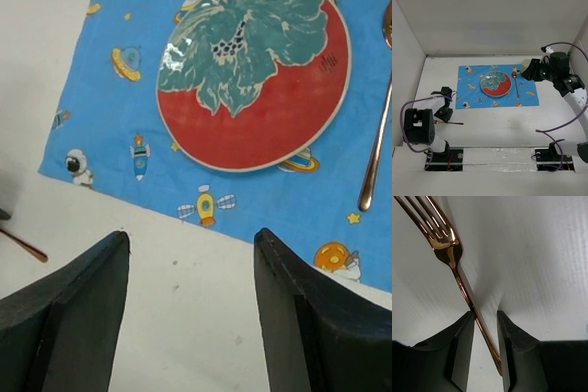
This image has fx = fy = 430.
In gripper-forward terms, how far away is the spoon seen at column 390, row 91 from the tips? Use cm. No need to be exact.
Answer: 24
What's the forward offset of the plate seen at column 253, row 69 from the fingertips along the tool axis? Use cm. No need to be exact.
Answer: 31
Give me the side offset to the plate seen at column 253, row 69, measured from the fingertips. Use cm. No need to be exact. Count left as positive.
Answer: -6
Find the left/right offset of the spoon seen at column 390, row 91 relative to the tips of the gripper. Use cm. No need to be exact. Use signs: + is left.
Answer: -18
